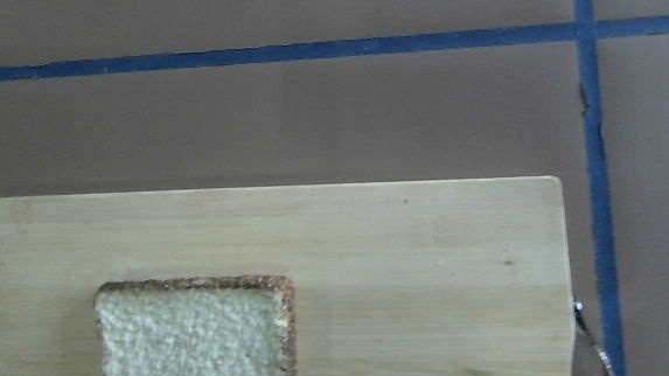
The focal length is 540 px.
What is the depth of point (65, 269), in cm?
31.5
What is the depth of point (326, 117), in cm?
31.8
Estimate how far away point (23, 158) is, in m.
0.343
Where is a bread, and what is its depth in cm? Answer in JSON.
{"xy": [195, 334], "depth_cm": 29.6}
